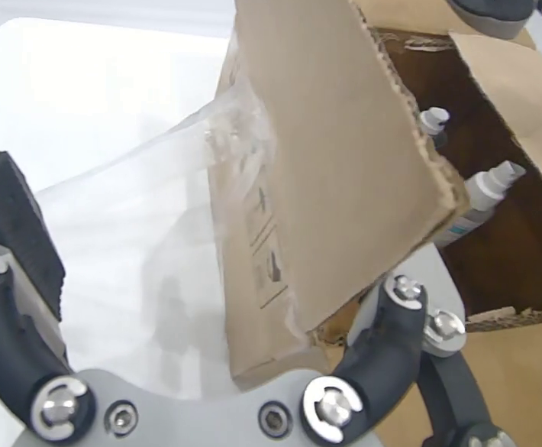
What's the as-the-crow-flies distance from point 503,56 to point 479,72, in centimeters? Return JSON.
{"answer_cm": 5.2}
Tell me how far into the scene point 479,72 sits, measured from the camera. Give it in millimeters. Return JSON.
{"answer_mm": 303}
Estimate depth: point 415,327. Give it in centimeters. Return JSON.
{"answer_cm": 8.7}
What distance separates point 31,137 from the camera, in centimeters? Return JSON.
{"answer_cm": 33.2}
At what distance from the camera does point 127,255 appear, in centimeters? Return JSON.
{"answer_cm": 31.8}
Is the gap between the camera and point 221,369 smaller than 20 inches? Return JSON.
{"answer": true}
